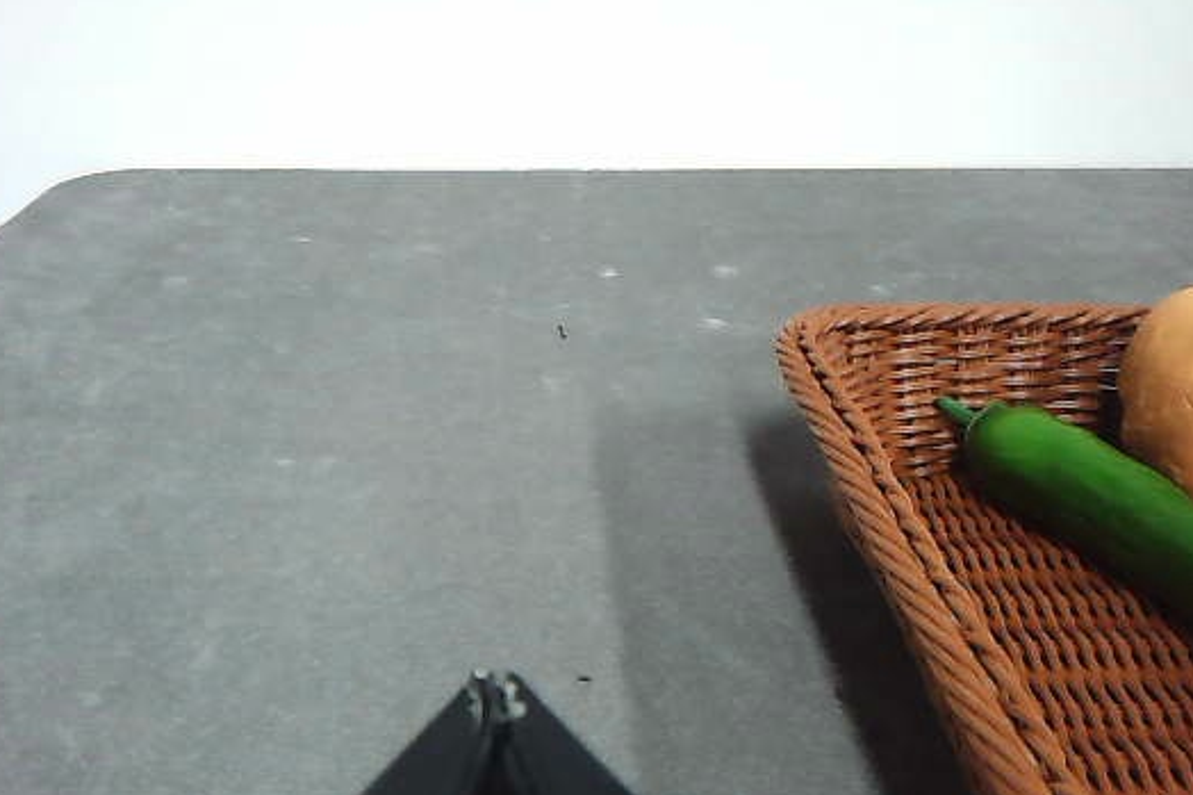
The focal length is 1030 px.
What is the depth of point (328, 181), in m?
0.720
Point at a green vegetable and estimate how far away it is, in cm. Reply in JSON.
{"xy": [1041, 465], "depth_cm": 33.0}
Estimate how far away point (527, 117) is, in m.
0.706
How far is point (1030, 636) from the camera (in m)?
0.298
